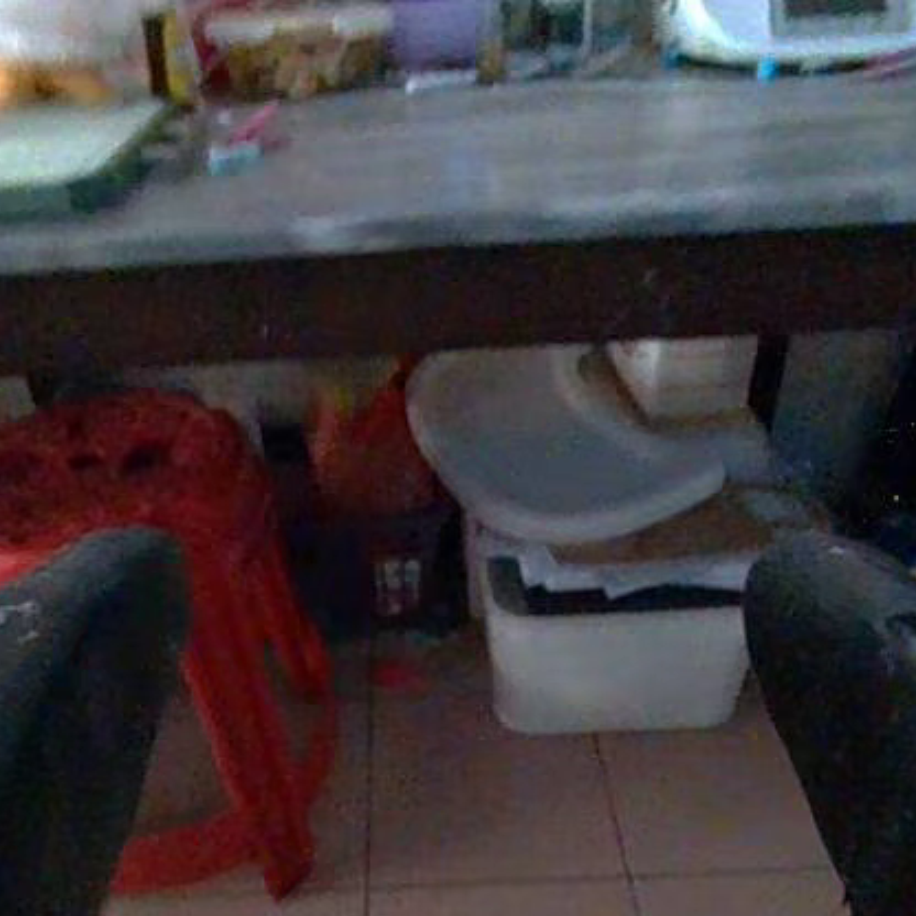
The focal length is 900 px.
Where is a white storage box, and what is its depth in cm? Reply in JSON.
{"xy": [696, 375], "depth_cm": 104.1}
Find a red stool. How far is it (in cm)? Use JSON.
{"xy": [69, 472], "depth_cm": 75.4}
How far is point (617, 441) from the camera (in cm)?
103.3
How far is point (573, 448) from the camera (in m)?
1.031
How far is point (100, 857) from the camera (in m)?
0.076
